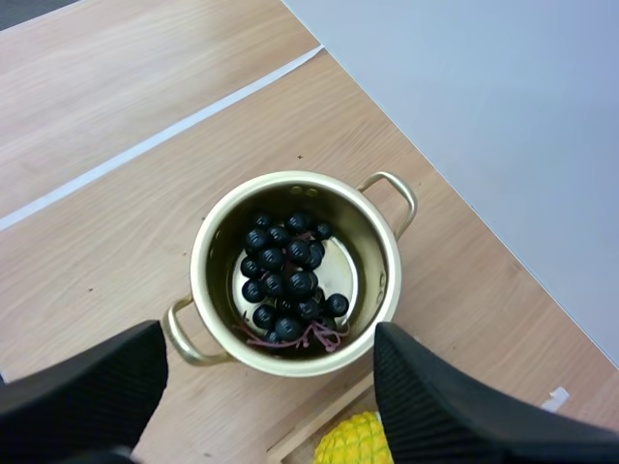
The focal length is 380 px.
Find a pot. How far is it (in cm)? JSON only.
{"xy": [360, 268], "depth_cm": 35.6}
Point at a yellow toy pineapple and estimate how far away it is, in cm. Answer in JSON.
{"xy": [358, 442], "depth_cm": 26.7}
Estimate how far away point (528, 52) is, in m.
0.260
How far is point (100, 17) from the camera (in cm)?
44.5
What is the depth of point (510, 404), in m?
0.067
